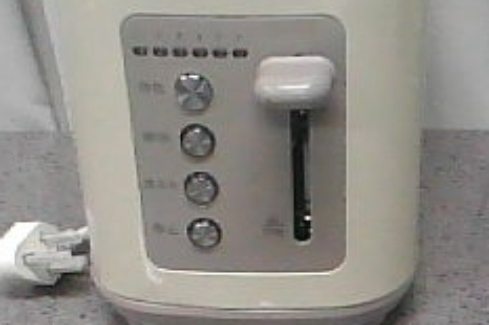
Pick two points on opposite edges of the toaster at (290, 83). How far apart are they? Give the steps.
True size ≈ 14.0 cm
Opposite edges: (66, 83), (420, 83)
Apparent size = 420 - 66 = 354 px
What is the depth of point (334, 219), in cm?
42.1
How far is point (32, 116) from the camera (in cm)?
67.4
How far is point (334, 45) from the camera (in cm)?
38.1
